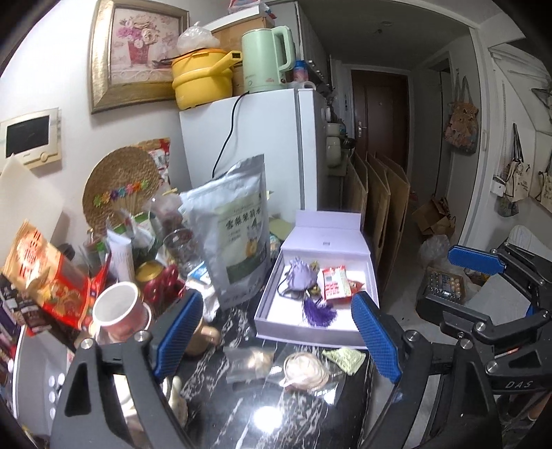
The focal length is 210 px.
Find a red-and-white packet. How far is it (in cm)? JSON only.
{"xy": [335, 282], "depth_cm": 44.3}
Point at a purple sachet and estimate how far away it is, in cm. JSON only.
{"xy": [302, 275], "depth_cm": 42.0}
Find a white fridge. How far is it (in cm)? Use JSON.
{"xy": [276, 145], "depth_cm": 62.6}
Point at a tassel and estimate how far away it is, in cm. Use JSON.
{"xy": [319, 313], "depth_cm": 39.2}
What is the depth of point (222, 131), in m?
0.649
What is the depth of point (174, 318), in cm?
8.1
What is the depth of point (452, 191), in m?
1.434
